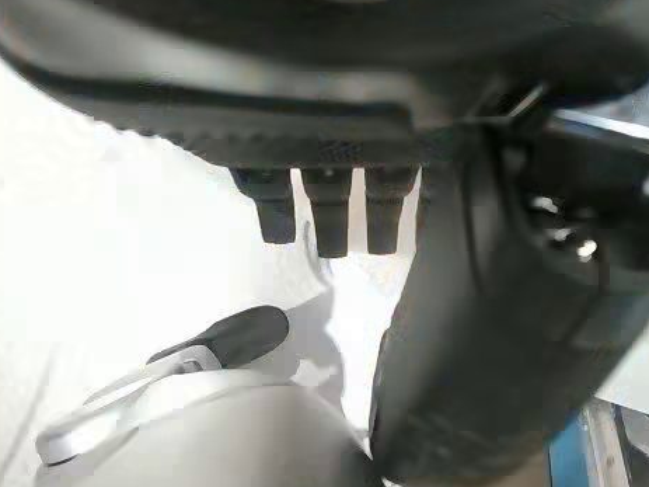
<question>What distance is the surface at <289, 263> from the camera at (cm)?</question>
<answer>60.2 centimeters</answer>
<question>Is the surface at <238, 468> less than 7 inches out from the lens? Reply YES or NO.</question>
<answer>YES</answer>
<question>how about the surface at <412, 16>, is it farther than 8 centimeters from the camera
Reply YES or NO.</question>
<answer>NO</answer>
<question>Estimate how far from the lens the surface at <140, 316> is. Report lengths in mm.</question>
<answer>575 millimeters</answer>
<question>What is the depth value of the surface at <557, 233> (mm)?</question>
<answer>47 millimeters</answer>
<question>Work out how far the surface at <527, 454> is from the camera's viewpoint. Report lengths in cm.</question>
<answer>6.1 centimeters</answer>
